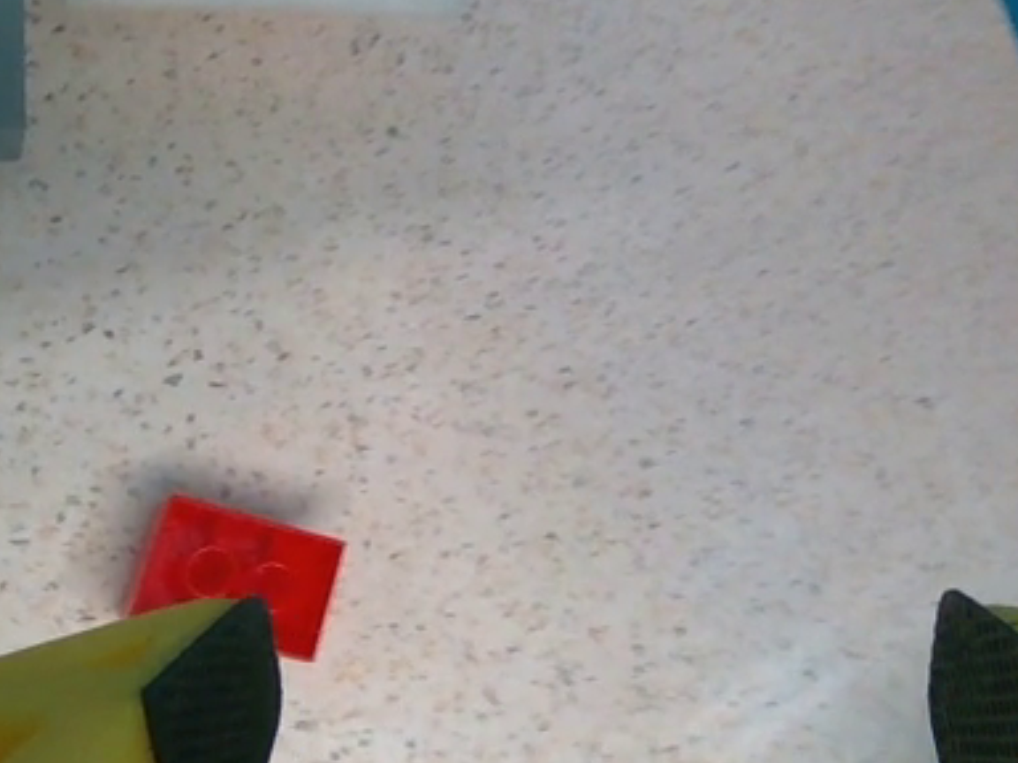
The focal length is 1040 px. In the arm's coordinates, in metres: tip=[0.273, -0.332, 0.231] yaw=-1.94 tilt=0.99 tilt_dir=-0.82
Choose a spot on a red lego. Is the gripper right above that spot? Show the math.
Red lego: pixel (210, 552)
Where the gripper would land: (143, 669)
Offset right in the picture ≈ 0.008 m
Offset up in the picture ≈ 0.028 m
Picture right, in the arm's axes = (cos(yaw), sin(yaw)) = (cos(-1.94), sin(-1.94)) = (-0.361, -0.933)
Picture up, in the arm's axes = (-sin(yaw), cos(yaw)) = (0.933, -0.361)
Move = offset right × picture right + offset up × picture up = 0.008 × (-0.361, -0.933) + 0.028 × (0.933, -0.361) = (0.023, -0.018) m
Goal = tip + move = (0.273, -0.332) + (0.023, -0.018) = (0.296, -0.350) m
Length of the move = √(0.023² + (-0.018)²) = 0.029 m
Lined up (within 0.02 m)? 0.029 ≥ 0.02, so no
